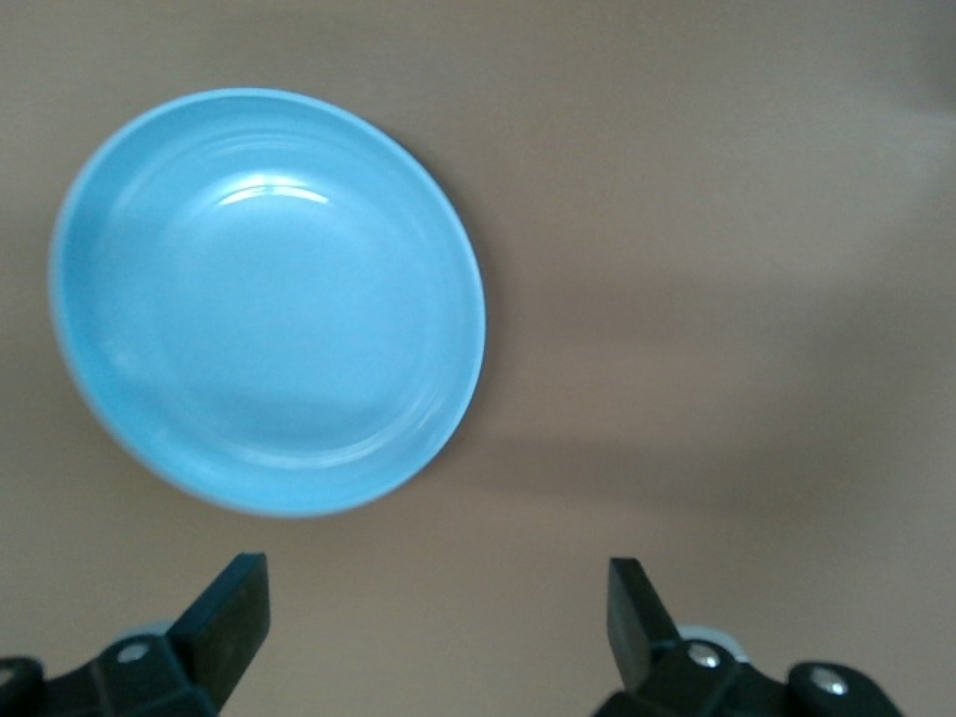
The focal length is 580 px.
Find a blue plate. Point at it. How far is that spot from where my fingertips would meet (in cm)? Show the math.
Where the fingertips would meet: pixel (443, 571), depth ≈ 16.4 cm
Blue plate: pixel (266, 298), depth ≈ 28.0 cm
Ahead = object depth - fingertip depth = 28.0 - 16.4 = 11.6 cm
Right of the fingertips ≈ -9.4 cm
Down from the fingertips ≈ -9.0 cm
Straight-line distance = sqrt(ahead^2 + right^2 + down^2) = sqrt(11.6^2 + (-9.4)^2 + (-9.0)^2) = 17.4 cm
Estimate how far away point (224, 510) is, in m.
0.32
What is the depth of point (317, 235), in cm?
27.1
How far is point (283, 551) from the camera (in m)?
0.33
